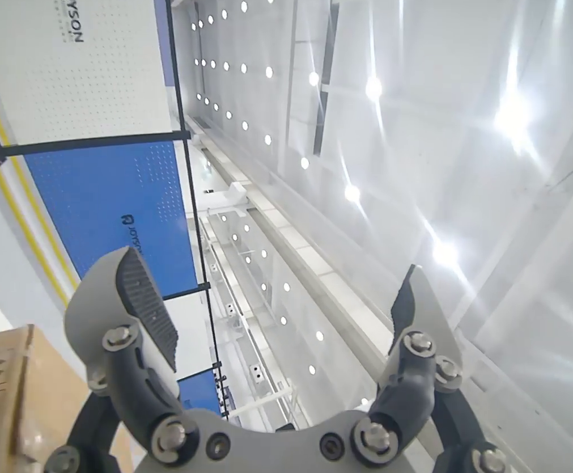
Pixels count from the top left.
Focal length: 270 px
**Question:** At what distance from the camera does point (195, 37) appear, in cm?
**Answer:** Point (195, 37) sits about 1225.8 cm away.

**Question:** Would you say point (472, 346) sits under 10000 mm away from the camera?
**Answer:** Yes

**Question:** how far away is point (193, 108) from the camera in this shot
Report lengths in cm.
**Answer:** I'd say 1387.5 cm.

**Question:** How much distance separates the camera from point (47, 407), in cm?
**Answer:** The camera is 21.5 cm from point (47, 407).

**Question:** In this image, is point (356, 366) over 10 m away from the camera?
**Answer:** No

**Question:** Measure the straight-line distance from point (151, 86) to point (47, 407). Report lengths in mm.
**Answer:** 2012 mm

